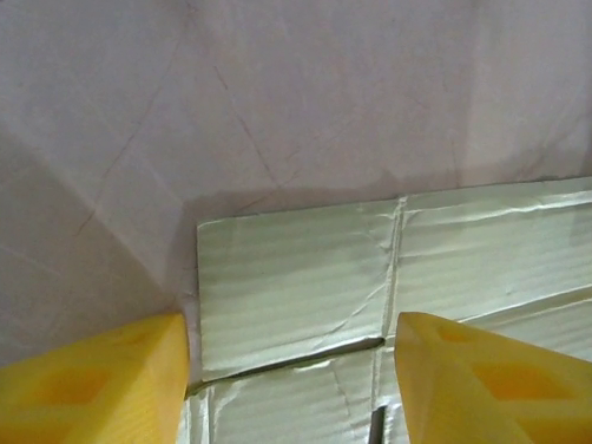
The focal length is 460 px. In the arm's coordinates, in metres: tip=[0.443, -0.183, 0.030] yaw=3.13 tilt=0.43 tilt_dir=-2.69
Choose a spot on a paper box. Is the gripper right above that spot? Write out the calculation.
Paper box: at (294, 279)
Going straight down, the gripper lands at: (275, 314)
Offset right in the image ≈ 0.005 m
Offset up in the image ≈ 0.008 m
Image right, in the arm's axes = (cos(yaw), sin(yaw)) = (cos(3.13), sin(3.13)) = (-1.000, 0.012)
Image up, in the arm's axes = (-sin(yaw), cos(yaw)) = (-0.012, -1.000)
Move = offset right * image right + offset up * image up = 0.005 * (-1.000, 0.012) + 0.008 * (-0.012, -1.000) = (-0.005, -0.008) m
Target = tip + move = (0.443, -0.183) + (-0.005, -0.008) = (0.438, -0.191) m
Distance to move = sqrt((-0.005)^2 + (-0.008)^2) = 0.009 m
Lined up (within 0.02 m)? 0.009 < 0.02, so yes
